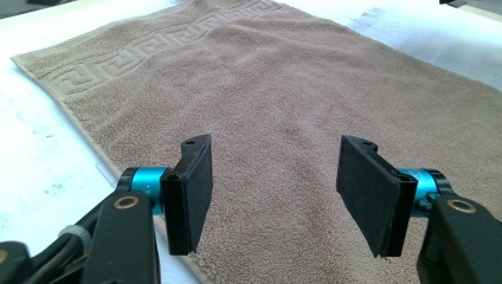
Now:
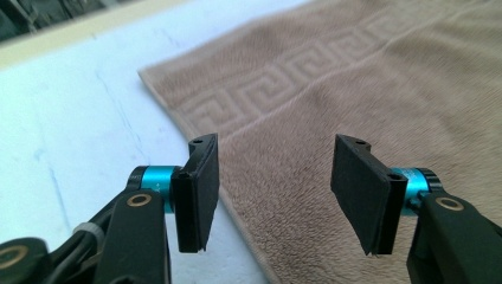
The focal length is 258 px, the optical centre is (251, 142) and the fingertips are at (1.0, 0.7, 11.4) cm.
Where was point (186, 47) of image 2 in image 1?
[57, 43]
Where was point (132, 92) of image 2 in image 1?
[6, 73]
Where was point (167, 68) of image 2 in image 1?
[38, 55]
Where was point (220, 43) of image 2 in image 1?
[85, 38]
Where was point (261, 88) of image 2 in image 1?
[113, 62]
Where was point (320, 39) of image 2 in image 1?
[161, 32]
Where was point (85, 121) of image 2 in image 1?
out of view
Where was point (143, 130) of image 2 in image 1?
[17, 97]
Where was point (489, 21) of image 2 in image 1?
[271, 19]
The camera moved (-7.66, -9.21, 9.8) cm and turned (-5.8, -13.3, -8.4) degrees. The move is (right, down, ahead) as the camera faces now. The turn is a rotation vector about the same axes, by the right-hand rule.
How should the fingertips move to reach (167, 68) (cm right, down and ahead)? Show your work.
Same point in image 1: (38, 55)
Lens distortion: small
Corrected for the turn = (38, 55) rotated by (5.8, 13.3, 8.4) degrees = (132, 16)
Parallax in y = 16 − 68 = -52 px
Pixels from centre = 16 − 142 = -126 px
Depth = (focal length × move down − pixels from centre × move ahead) / parallax = (258 × (-9.21) − (-126) × 9.8) / (-52) = (-2376.18 − (-1234.8)) / (-52) = -1141.38 / (-52) = 21.9 cm
Right of the camera = (x − centre x) × depth / focal length = (167 − 251) × 21.9 / 258 = -7.1 cm
Down from the camera = (y − centre y) × depth / focal length = (68 − 142) × 21.9 / 258 = -6.3 cm
Offset = (right, down, depth) − fingertips = (-7.1, -6.3, 21.9) − (1.0, 0.7, 11.4) = (-8.1, -7.0, 10.5) cm
Is that point where the fingertips would close? no
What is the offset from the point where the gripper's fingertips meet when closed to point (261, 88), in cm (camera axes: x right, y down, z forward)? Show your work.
Same point in image 1: (113, 62)
Lens distortion: small
Corrected for the turn = (113, 62) rotated by (5.8, 13.3, 8.4) degrees = (193, 26)
Parallax in x = 193 − 261 = -68 px
Pixels from centre = 193 − 251 = -58 px
Depth = (focal length × move right − pixels from centre × move ahead) / parallax = (258 × (-7.66) − (-58) × 9.8) / (-68) = (-1976.28 − (-568.4)) / (-68) = -1407.88 / (-68) = 20.7 cm
Right of the camera = (x − centre x) × depth / focal length = (261 − 251) × 20.7 / 258 = 0.8 cm
Down from the camera = (y − centre y) × depth / focal length = (88 − 142) × 20.7 / 258 = -4.3 cm
Offset = (right, down, depth) − fingertips = (0.8, -4.3, 20.7) − (1.0, 0.7, 11.4) = (-0.2, -5.0, 9.3) cm
Is that point where the fingertips would close? no
